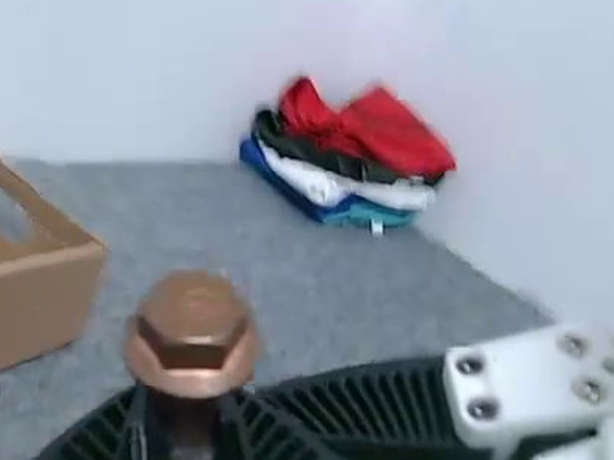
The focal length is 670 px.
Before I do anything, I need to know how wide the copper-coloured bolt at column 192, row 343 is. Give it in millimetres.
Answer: 20 millimetres
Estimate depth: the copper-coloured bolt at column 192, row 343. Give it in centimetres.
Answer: 9.6 centimetres
